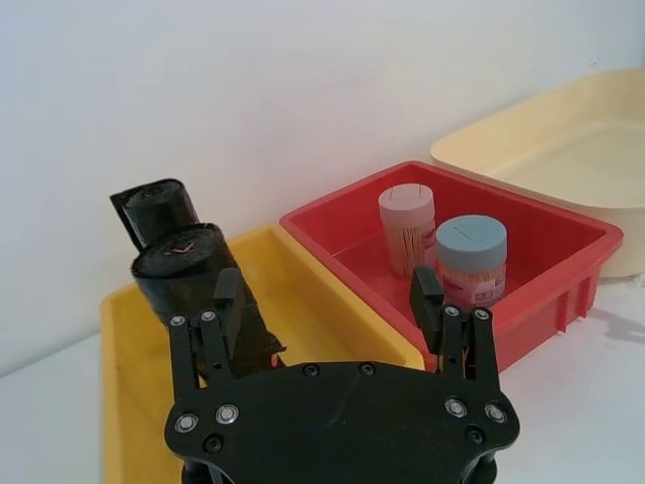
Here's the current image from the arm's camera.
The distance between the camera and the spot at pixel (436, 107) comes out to 557 mm.
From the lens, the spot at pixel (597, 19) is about 639 mm away.
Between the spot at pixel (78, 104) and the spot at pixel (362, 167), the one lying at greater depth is the spot at pixel (362, 167).
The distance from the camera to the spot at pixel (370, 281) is 402 mm.
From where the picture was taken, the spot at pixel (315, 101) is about 470 mm away.
